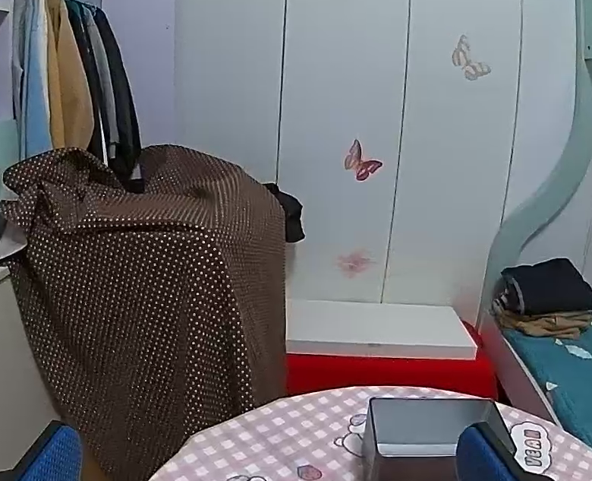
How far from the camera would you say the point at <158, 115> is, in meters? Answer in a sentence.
The point at <158, 115> appears at a camera distance of 1.43 m.
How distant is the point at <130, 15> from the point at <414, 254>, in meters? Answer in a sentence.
The 3D distance between the point at <414, 254> and the point at <130, 15> comes to 1.24 m.
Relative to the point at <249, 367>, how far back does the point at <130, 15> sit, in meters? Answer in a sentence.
Along the optical axis, the point at <130, 15> lies beyond the point at <249, 367> by 0.46 m.
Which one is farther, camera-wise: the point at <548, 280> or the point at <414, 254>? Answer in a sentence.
Of the two, the point at <548, 280> and the point at <414, 254>, the farther is the point at <414, 254>.
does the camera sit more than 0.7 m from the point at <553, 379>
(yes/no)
Yes.
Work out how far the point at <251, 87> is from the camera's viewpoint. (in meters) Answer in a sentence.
The depth at the point at <251, 87> is 1.45 m.
